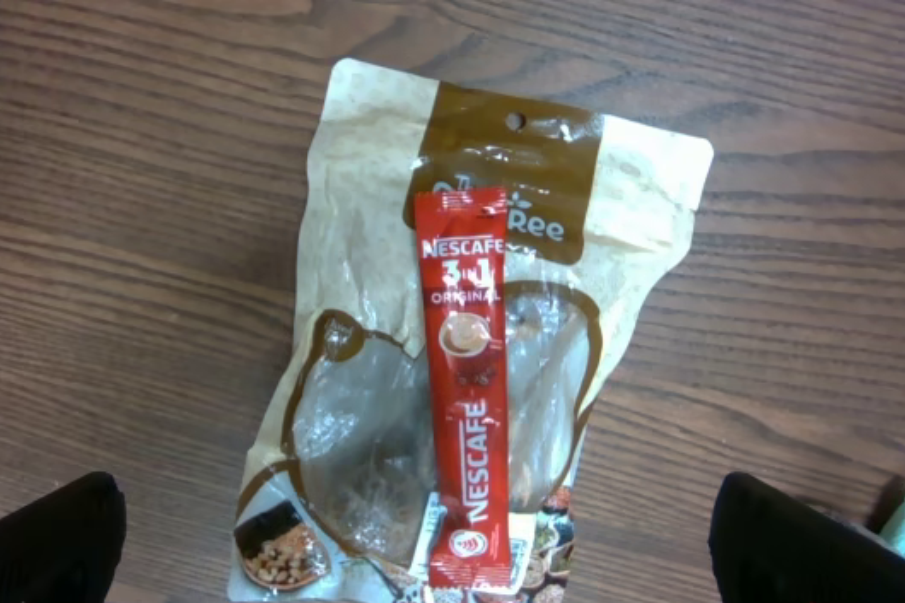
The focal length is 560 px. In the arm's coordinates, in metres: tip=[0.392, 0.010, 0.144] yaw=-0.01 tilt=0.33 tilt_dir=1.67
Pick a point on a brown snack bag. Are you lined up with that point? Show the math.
Brown snack bag: pixel (356, 342)
Where the gripper would land: (417, 355)
Offset right in the picture: about -0.024 m
Offset up in the picture: about 0.003 m
Picture right, in the arm's axes = (cos(yaw), sin(yaw)) = (cos(-0.01), sin(-0.01)) = (1.000, -0.010)
Picture up, in the arm's axes = (-sin(yaw), cos(yaw)) = (0.010, 1.000)
Move = offset right * picture right + offset up * picture up = -0.024 * (1.000, -0.010) + 0.003 * (0.010, 1.000) = (-0.024, 0.003) m
New position = tip + move = (0.392, 0.010) + (-0.024, 0.003) = (0.368, 0.013) m
Distance to move = sqrt((-0.024)^2 + 0.003^2) = 0.024 m
Lined up (within 0.02 m)? 0.024 >= 0.02, so no
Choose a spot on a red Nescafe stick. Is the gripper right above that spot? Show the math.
Red Nescafe stick: pixel (468, 410)
Where the gripper would land: (417, 355)
Offset right in the picture: about 0.020 m
Offset up in the picture: about -0.019 m
Picture right, in the arm's axes = (cos(yaw), sin(yaw)) = (cos(-0.01), sin(-0.01)) = (1.000, -0.010)
Picture up, in the arm's axes = (-sin(yaw), cos(yaw)) = (0.010, 1.000)
Move = offset right * picture right + offset up * picture up = 0.020 * (1.000, -0.010) + (-0.019) * (0.010, 1.000) = (0.020, -0.019) m
New position = tip + move = (0.392, 0.010) + (0.020, -0.019) = (0.412, -0.009) m
Distance to move = sqrt(0.020^2 + (-0.019)^2) = 0.028 m
Lined up (within 0.02 m)? 0.028 >= 0.02, so no
